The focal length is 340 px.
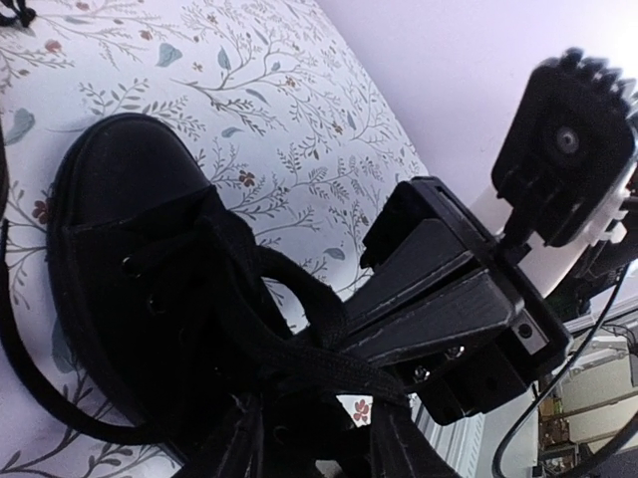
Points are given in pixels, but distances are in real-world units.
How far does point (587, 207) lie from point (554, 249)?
1.81 inches

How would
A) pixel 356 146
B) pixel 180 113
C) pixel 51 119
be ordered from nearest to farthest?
pixel 51 119 < pixel 180 113 < pixel 356 146

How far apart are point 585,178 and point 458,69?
1.890 feet

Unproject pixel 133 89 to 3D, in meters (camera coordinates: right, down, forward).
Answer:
(-0.114, -0.091, 0.179)

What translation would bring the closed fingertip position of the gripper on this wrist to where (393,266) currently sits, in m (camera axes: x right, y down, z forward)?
(0.025, -0.041, 0.014)

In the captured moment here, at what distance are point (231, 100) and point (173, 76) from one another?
0.173 ft

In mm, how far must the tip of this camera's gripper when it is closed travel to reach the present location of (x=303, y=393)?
8

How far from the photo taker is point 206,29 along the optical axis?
0.853ft

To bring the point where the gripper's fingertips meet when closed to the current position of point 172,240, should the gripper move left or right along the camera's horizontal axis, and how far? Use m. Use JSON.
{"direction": "left", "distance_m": 0.052}

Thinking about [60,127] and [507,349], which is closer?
[507,349]

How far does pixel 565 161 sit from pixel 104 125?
0.16 meters

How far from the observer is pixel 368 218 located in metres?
0.34

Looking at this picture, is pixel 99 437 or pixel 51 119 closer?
pixel 99 437

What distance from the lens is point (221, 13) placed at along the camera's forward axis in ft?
0.95

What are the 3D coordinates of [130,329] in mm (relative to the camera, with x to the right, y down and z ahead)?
(-65, 33, 103)

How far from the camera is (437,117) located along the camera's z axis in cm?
58.5

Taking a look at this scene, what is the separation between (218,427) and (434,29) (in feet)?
2.18

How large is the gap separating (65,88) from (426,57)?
587 mm

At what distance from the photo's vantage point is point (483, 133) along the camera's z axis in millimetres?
560

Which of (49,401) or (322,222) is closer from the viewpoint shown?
(49,401)

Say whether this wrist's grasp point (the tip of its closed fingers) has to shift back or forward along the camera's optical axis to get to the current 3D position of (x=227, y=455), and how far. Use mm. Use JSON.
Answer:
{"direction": "back", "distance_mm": 33}

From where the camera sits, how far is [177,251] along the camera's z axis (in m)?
0.12

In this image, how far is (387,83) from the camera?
0.60m

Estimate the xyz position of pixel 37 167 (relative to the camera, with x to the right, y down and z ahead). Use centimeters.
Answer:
(-13.0, -3.1, 12.0)

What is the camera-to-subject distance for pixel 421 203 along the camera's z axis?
5.09 inches

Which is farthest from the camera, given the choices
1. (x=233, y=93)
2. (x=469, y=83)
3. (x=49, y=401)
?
(x=469, y=83)

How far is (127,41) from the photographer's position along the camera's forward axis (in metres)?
0.19
